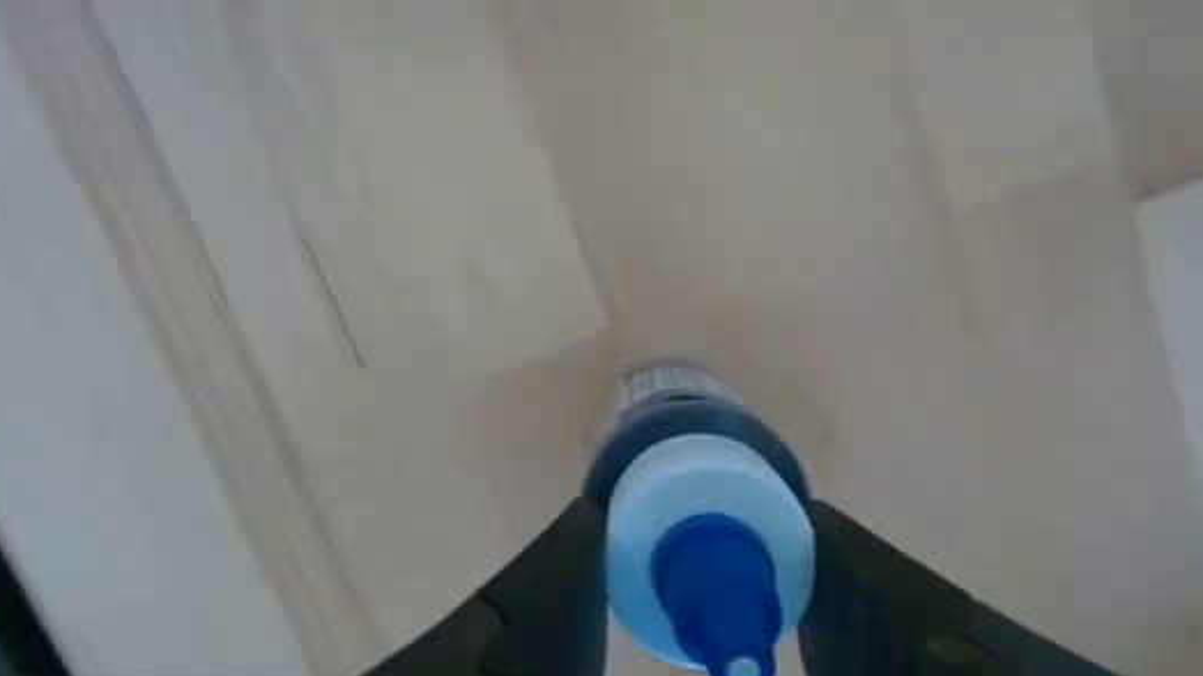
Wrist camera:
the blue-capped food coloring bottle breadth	0.03 m
